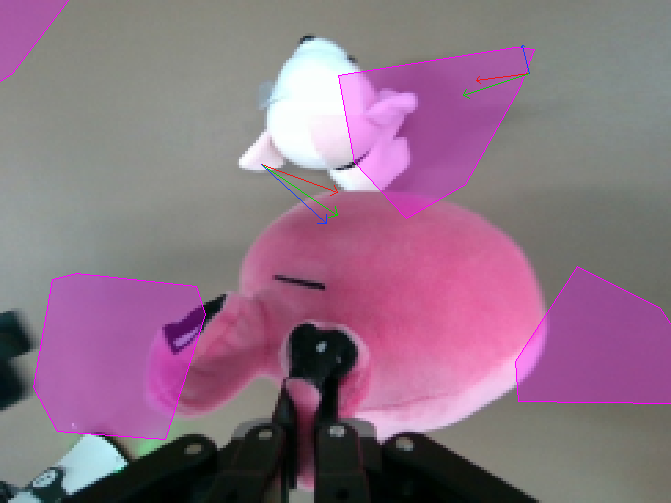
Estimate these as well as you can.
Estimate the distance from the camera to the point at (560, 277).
457 mm
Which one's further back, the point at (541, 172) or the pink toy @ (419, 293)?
the point at (541, 172)
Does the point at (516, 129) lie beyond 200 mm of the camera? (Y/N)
Y
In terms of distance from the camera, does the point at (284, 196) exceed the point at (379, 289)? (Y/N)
Y
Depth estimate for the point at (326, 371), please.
152 mm
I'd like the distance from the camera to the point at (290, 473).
126 mm
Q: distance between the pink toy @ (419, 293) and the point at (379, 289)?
21 mm
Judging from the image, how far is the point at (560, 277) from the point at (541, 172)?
121 mm
